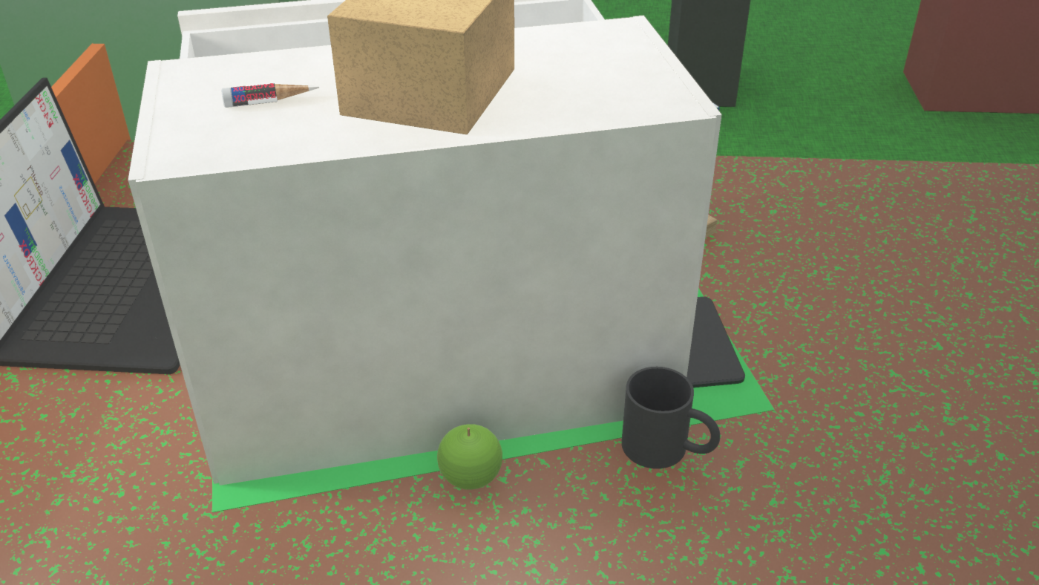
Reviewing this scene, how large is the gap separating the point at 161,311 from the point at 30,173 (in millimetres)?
253

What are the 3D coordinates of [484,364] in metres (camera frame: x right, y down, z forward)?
(-0.036, 0.075, 1.049)

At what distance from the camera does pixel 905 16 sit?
3.77m

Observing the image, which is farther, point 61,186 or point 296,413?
point 61,186

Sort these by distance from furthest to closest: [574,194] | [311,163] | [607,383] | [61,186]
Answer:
[61,186] > [607,383] > [574,194] > [311,163]

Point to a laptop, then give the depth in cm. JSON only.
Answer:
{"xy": [70, 257], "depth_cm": 137.9}

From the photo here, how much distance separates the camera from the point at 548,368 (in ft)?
3.52

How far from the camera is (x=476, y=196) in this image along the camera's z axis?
36.28 inches

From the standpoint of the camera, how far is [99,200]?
1.47 m

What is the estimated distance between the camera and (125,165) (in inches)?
62.83

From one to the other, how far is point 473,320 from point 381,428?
166 millimetres

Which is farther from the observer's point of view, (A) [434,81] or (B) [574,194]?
(B) [574,194]

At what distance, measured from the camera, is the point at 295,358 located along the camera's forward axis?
3.249 feet

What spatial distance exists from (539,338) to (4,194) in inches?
28.09

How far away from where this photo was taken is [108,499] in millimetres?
1059

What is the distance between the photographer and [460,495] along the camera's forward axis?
3.483 feet

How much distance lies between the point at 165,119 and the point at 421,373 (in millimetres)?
348

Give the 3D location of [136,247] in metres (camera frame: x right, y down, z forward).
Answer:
(-0.530, -0.062, 1.396)

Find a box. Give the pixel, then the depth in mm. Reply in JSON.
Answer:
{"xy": [421, 59], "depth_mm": 869}
